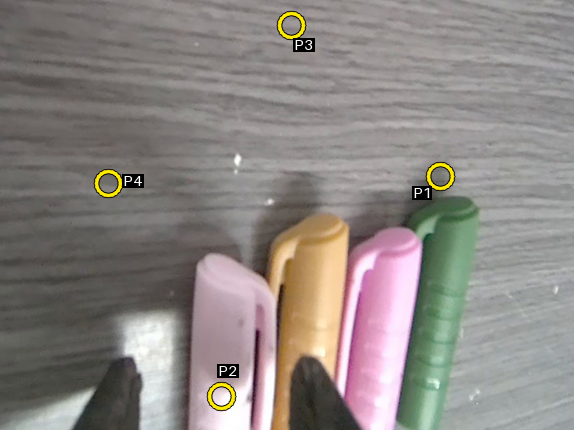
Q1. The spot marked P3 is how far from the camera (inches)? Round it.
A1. approximately 4 inches

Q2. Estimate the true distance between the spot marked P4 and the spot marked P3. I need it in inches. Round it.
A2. approximately 2 inches

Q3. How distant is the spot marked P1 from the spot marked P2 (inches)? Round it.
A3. approximately 3 inches

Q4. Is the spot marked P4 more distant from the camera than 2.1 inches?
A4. yes

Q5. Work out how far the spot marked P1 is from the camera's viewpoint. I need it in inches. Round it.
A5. approximately 5 inches

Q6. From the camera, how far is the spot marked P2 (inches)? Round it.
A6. approximately 4 inches

